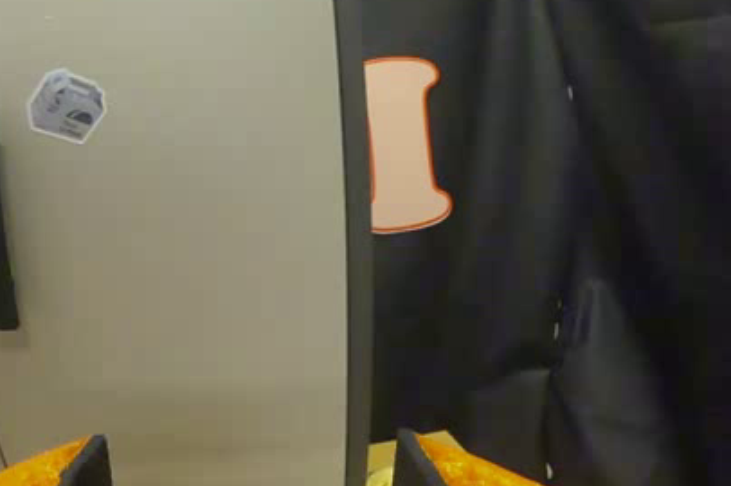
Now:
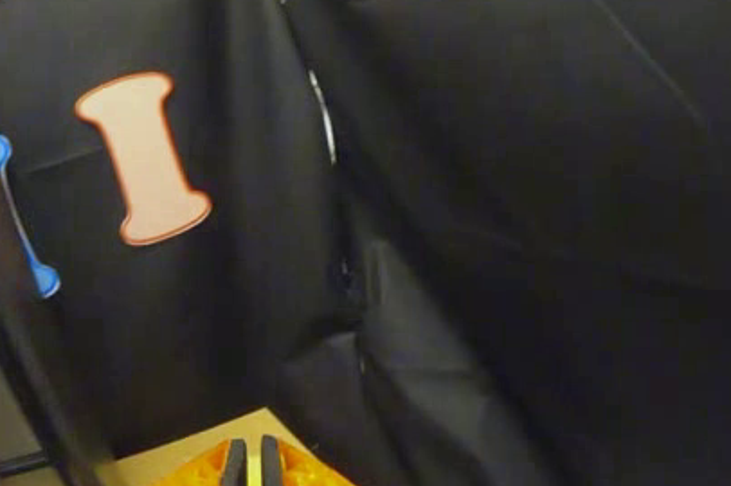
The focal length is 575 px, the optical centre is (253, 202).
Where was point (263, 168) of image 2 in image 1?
[503, 181]
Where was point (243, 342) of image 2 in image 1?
[435, 361]
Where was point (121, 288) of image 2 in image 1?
hidden
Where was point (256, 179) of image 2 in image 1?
[493, 191]
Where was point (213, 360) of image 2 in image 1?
[402, 372]
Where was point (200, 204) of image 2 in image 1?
[442, 203]
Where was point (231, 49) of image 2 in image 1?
[491, 55]
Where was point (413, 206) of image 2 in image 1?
[657, 242]
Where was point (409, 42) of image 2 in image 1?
[697, 72]
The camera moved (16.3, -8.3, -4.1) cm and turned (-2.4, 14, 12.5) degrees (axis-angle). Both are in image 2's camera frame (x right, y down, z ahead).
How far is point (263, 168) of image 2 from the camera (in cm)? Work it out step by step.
Same point in image 1: (503, 181)
Lens distortion: too large to triangulate
Depth by eye: about 104.3 cm
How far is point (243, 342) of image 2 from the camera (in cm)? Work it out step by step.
Same point in image 1: (435, 361)
Lens distortion: too large to triangulate
Depth by eye: about 107.7 cm
